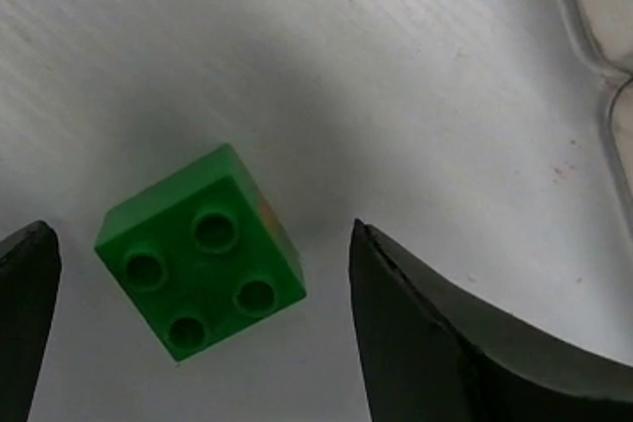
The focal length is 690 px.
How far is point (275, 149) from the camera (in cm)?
15.0
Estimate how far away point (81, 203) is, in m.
0.154
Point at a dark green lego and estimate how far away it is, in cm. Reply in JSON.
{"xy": [198, 249], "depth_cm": 13.4}
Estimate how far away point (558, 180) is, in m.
0.153
